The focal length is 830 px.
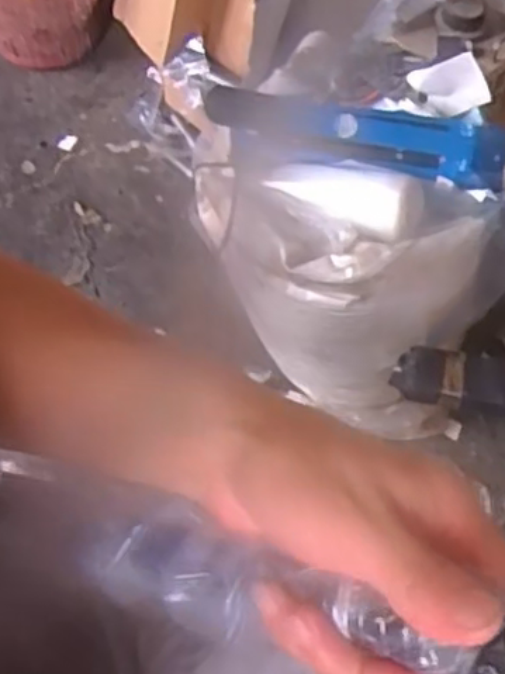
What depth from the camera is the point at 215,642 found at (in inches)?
20.93

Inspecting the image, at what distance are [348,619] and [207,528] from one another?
0.219 feet

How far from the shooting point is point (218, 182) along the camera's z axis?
91.0 centimetres

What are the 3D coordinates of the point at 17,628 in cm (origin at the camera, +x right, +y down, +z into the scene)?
(-9.4, 11.5, 35.1)

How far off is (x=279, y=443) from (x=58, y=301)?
131mm

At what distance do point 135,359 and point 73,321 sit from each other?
36mm

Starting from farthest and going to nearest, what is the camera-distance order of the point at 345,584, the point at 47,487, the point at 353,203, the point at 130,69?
the point at 130,69, the point at 353,203, the point at 47,487, the point at 345,584

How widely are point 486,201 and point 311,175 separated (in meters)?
0.18

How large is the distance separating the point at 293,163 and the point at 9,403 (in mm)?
578

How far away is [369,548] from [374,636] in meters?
0.03

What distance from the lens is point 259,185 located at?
0.88m

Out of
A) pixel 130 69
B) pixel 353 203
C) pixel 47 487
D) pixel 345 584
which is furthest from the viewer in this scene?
pixel 130 69

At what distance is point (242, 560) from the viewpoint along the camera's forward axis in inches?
12.00

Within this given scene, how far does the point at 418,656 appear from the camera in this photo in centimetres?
26.1

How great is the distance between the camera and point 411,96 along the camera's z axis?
36.42 inches

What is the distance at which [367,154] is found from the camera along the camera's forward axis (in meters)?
0.85

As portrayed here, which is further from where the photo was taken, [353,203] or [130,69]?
[130,69]

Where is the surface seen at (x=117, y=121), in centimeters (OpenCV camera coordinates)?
(-23.4, -37.5, 142.4)

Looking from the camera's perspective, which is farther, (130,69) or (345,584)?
(130,69)

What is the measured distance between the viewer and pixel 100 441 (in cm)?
34.3

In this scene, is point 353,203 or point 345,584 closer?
point 345,584

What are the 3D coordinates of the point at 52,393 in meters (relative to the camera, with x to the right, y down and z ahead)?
(-0.082, 0.022, 0.351)

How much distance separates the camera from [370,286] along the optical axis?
829 mm
